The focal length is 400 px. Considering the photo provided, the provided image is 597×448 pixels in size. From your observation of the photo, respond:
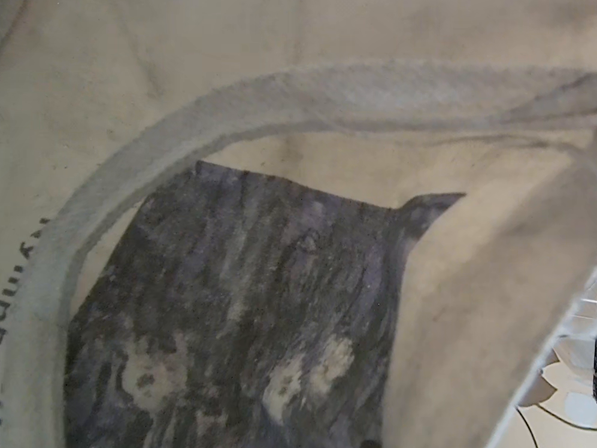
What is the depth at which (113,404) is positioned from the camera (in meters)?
0.17

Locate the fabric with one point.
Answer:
(254, 36)

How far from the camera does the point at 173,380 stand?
0.16m

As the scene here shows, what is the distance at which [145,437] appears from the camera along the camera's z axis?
0.16 meters

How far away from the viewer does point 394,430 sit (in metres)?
0.09
